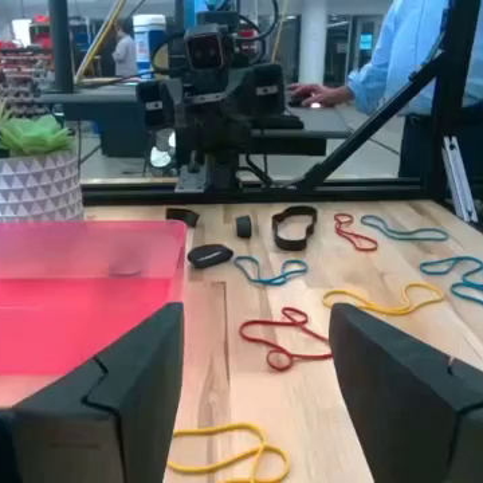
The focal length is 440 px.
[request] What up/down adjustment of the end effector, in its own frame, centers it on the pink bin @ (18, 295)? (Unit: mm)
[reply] down 152 mm
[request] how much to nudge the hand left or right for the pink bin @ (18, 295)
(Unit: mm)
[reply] left 227 mm
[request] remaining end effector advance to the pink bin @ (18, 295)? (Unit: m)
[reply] 0.320 m
